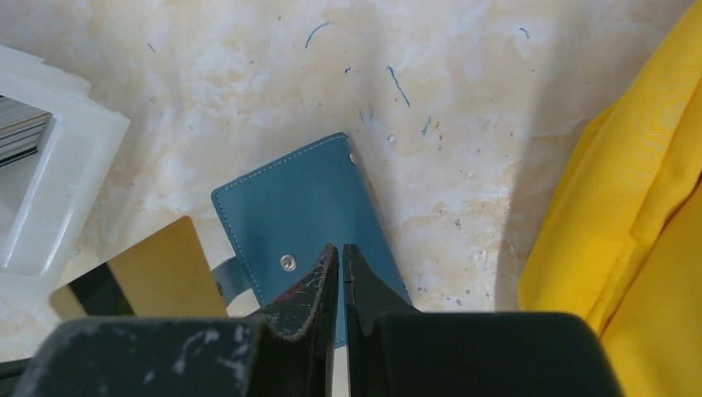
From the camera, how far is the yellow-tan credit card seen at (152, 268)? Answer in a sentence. From where the picture was taken, the yellow-tan credit card seen at (152, 268) is about 13.6 centimetres away.
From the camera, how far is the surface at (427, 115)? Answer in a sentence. From where the picture was taken, the surface at (427, 115) is about 18.8 centimetres away.
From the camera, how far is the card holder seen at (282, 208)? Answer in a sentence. From where the picture was taken, the card holder seen at (282, 208) is about 18.7 centimetres away.
